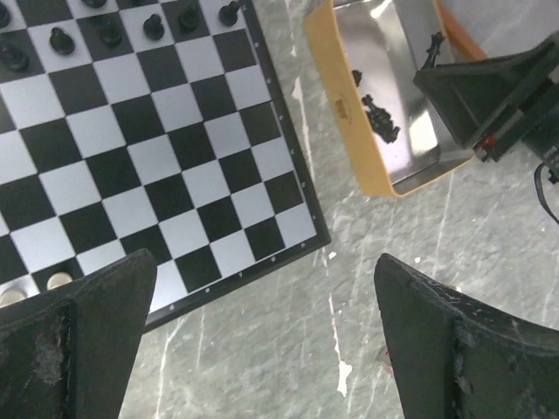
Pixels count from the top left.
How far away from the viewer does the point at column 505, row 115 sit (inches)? 10.5 in
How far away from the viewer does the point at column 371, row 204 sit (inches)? 15.7 in
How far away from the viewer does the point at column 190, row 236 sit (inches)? 12.2 in
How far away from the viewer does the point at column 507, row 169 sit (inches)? 18.8 in
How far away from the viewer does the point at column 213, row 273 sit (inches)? 12.5 in
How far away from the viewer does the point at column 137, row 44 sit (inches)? 11.3 in
